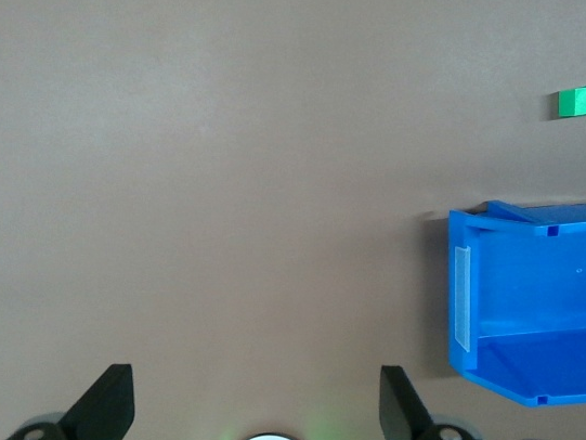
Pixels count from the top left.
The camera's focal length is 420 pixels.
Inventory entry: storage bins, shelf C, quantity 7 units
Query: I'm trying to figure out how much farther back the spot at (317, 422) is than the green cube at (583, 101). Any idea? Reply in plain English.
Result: The spot at (317, 422) is farther by 13.2 cm.
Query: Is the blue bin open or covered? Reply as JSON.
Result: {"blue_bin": "open"}
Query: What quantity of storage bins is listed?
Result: The entry lists 7 units of storage bins.
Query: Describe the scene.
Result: A blue plastic bin and a small green block sit at the right side of a plain greyish surface. Two dark gripper fingers show at the bottom edge, with part of a bright round object between them. The rest of the surface is bare.
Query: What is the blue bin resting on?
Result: a plain greyish surface
